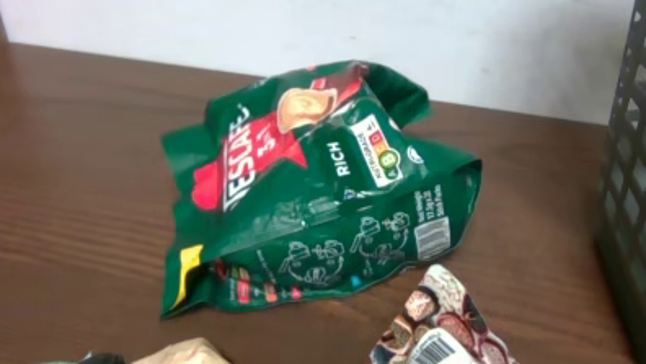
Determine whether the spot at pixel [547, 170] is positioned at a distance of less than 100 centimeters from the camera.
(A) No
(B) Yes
B
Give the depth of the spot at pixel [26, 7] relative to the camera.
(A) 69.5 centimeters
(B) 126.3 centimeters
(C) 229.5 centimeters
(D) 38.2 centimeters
A
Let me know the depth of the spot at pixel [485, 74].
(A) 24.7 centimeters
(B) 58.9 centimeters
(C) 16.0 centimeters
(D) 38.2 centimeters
B
